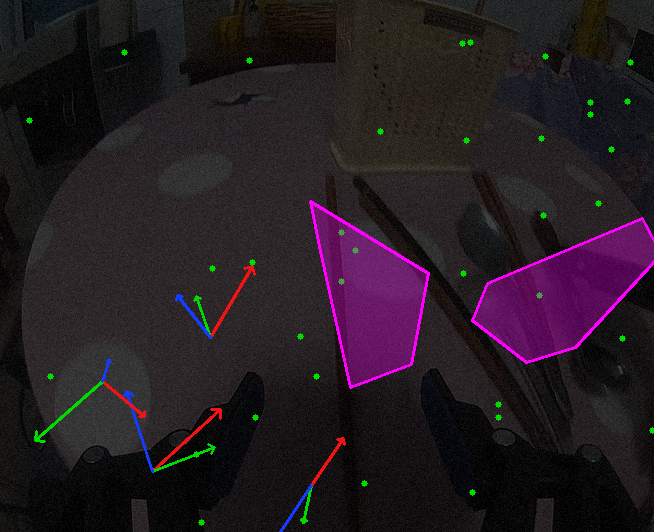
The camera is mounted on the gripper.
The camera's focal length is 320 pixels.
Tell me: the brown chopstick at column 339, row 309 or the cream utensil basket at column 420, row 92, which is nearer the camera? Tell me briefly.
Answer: the brown chopstick
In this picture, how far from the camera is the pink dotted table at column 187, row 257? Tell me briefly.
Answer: Approximately 19.4 cm.
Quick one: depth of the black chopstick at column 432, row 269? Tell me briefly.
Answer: About 18.8 cm.
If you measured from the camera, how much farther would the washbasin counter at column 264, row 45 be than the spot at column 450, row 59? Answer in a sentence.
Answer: It's 58.9 cm farther away.
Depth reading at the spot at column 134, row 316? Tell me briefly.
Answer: 16.2 cm or so.
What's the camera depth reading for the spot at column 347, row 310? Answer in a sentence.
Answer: It's about 17.2 cm away.
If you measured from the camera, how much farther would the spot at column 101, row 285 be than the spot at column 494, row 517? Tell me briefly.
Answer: Roughly 13.4 cm farther from the camera.
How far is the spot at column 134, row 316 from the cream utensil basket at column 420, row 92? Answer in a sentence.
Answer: That's roughly 25.2 cm.
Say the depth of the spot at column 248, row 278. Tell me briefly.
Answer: About 18.4 cm from the camera.
